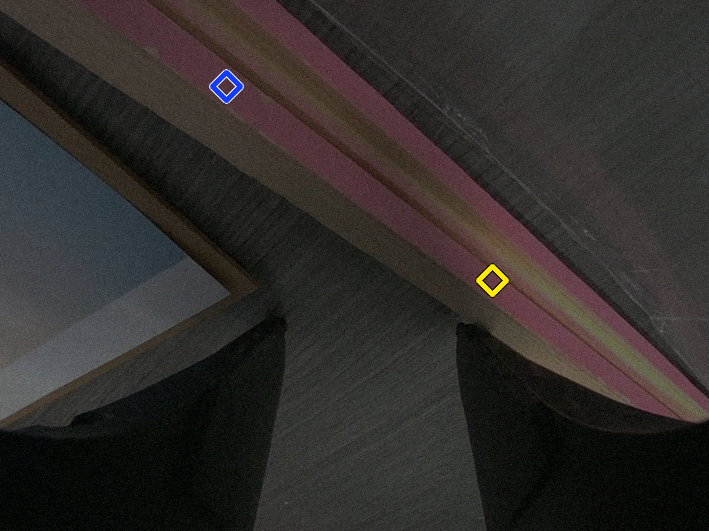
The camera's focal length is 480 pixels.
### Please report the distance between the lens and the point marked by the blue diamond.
8.9 centimeters.

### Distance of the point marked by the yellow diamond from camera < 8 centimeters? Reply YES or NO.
NO.

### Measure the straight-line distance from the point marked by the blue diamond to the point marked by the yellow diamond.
8.0 centimeters.

